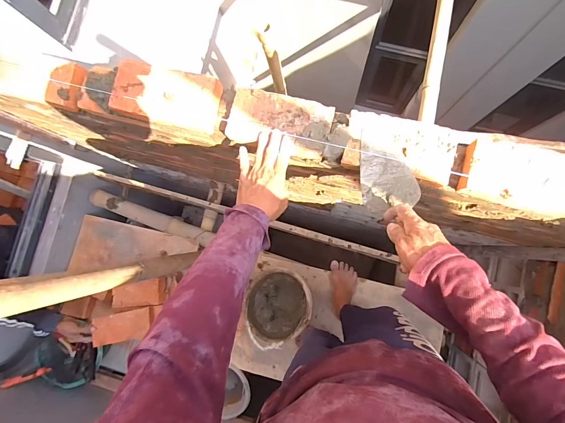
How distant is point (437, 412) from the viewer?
29.4 cm

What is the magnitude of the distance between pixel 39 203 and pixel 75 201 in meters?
0.124

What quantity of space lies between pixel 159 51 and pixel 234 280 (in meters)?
1.842

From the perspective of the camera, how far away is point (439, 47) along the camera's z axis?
4.377ft

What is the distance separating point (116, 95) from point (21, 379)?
1.205m

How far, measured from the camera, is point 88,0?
4.345 ft

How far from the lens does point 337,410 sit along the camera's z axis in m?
0.276

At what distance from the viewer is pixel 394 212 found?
47.4 centimetres

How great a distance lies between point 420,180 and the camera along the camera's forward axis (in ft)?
1.798

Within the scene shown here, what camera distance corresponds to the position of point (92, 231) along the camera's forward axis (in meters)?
1.531

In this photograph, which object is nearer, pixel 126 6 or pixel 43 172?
pixel 43 172

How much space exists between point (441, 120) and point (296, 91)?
3.553 ft

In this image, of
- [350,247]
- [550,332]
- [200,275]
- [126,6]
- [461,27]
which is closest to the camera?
[200,275]

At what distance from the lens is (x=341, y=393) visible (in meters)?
0.302

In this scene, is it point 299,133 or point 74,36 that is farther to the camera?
point 74,36

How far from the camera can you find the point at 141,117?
2.066ft

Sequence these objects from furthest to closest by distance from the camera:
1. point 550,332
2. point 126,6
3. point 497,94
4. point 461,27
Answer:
point 497,94 → point 461,27 → point 126,6 → point 550,332

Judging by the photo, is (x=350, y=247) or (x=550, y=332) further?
(x=350, y=247)

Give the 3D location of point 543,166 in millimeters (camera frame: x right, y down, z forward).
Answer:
(443, -75, 518)

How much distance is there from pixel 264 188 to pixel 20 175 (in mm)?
2071

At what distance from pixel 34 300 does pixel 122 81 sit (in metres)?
0.406

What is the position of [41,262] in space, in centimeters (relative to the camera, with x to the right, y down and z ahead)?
(-94.2, 20.0, 130.7)

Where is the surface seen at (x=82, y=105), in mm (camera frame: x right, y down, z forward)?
(-429, -229, 716)
